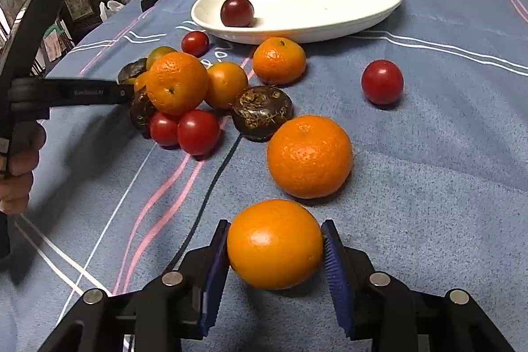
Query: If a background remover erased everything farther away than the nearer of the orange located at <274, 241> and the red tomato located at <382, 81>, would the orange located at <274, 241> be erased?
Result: no
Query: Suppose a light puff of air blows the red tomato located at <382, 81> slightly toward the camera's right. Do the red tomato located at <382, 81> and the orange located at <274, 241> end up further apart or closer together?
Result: further apart
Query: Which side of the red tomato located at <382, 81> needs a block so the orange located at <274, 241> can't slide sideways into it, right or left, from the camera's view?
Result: left
